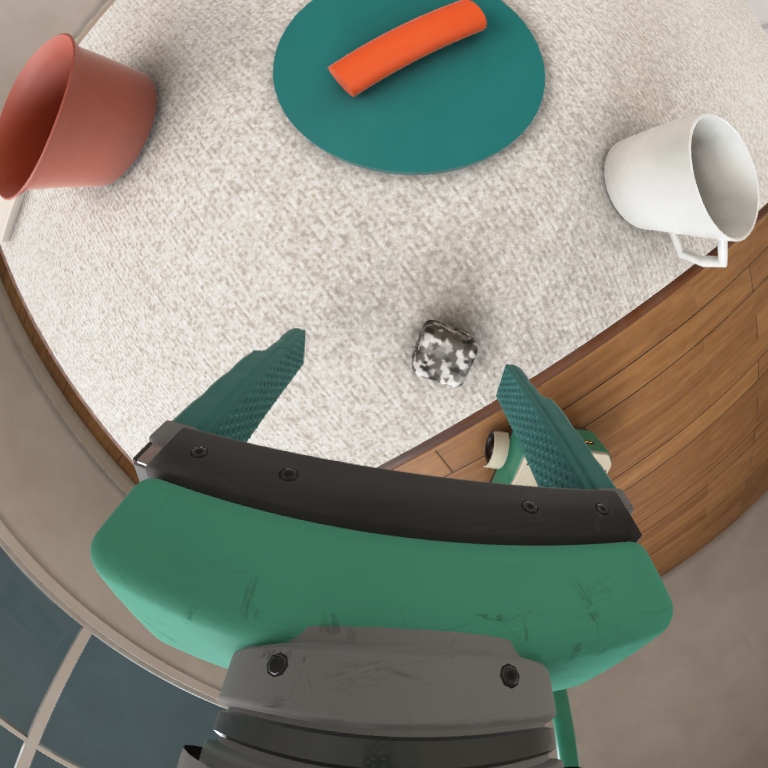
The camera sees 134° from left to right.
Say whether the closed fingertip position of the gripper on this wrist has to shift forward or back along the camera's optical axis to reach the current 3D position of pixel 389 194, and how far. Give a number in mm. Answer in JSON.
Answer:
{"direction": "back", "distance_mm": 22}

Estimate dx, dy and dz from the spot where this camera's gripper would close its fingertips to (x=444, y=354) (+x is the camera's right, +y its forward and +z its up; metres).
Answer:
(0.024, -0.010, 0.005)

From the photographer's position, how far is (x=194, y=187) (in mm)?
184

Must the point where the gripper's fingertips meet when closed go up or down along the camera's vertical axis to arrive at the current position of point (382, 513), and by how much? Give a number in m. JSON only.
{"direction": "down", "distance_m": 0.040}

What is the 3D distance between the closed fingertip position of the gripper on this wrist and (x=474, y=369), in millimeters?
58

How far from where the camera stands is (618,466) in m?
1.161

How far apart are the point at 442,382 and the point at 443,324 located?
0.038 metres

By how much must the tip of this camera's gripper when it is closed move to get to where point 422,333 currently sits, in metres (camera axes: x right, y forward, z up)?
(0.011, -0.003, 0.019)

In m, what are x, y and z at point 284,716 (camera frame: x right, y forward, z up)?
(-0.013, 0.026, -0.043)

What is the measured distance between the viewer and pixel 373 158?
167mm

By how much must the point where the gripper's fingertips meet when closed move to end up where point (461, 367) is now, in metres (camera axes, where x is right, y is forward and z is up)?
(0.035, -0.008, -0.003)

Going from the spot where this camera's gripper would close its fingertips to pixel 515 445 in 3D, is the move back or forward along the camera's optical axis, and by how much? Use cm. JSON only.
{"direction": "forward", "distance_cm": 76.7}

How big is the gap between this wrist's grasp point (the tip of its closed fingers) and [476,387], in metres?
0.065

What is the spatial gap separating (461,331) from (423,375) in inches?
1.53

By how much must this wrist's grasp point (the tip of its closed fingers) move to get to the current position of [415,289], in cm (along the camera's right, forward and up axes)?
(0.8, 0.3, 4.9)

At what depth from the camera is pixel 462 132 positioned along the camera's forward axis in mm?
156

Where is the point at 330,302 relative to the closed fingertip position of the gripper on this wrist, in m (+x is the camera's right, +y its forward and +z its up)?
(-0.049, 0.011, 0.042)

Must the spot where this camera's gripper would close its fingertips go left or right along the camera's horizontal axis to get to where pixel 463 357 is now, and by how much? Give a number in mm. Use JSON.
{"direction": "right", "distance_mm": 36}

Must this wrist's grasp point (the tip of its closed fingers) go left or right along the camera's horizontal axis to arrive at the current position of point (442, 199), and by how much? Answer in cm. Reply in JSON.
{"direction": "right", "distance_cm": 2.4}

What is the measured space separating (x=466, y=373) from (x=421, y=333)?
38 millimetres
